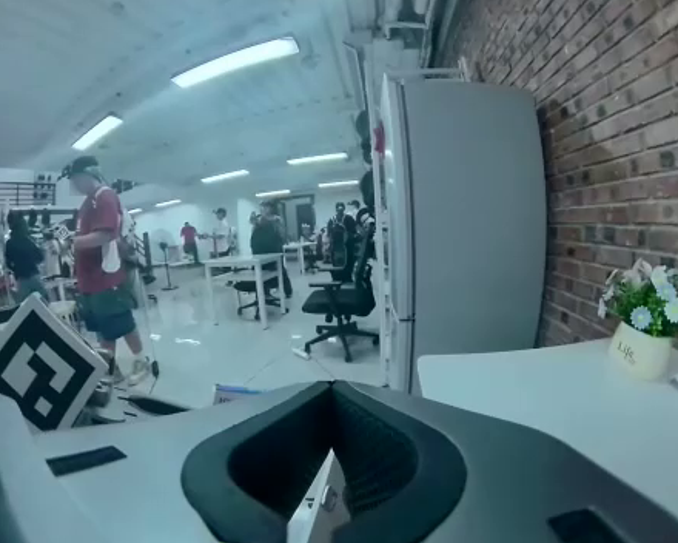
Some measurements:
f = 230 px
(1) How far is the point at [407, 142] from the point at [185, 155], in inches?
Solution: 167.7
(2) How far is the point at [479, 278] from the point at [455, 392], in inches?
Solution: 20.1
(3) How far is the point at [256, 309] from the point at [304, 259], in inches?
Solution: 49.7
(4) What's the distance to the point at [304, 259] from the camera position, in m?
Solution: 3.838
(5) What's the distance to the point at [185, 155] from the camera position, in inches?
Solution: 132.3
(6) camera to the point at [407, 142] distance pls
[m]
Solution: 0.673
